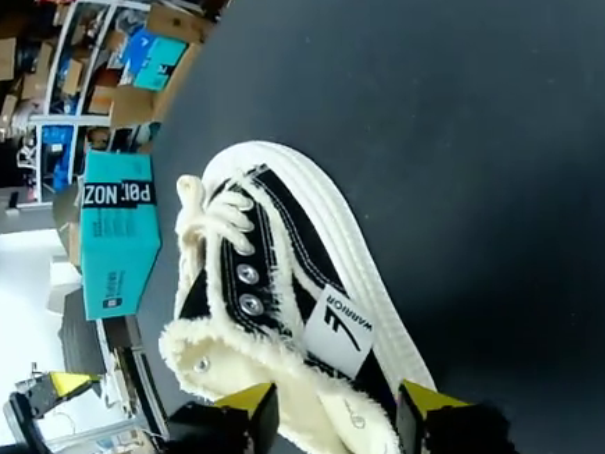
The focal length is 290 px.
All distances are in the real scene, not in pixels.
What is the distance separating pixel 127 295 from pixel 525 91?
0.708 metres

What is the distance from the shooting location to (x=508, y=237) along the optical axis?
11.8 cm

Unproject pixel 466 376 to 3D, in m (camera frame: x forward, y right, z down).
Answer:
(0.126, 0.089, 0.080)

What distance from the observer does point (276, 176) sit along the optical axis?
0.185 m

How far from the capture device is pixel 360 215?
18.3 cm

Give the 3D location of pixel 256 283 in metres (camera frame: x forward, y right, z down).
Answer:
(0.131, -0.021, 0.025)

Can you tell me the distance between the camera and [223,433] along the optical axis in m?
0.058

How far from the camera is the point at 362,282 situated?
0.153 metres

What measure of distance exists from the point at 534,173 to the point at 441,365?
0.116 m

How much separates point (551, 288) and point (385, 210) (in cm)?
10.4

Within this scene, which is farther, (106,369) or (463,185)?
(106,369)

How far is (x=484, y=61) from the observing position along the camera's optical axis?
0.406ft

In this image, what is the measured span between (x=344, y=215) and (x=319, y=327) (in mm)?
79

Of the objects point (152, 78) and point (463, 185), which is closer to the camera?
point (463, 185)

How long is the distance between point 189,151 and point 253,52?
16.7cm

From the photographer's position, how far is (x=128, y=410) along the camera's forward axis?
1.061 metres

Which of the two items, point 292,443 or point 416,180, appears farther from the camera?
point 292,443

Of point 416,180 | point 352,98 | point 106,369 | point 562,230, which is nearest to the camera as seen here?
point 562,230

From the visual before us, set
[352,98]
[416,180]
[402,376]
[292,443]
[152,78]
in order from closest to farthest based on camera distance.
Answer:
[402,376] < [416,180] < [352,98] < [292,443] < [152,78]

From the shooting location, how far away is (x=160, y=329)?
1.616 feet

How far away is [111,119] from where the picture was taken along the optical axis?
126.0 cm

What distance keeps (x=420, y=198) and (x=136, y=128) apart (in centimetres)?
301.3

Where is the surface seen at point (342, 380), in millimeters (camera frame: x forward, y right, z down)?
(112, 17, 66)
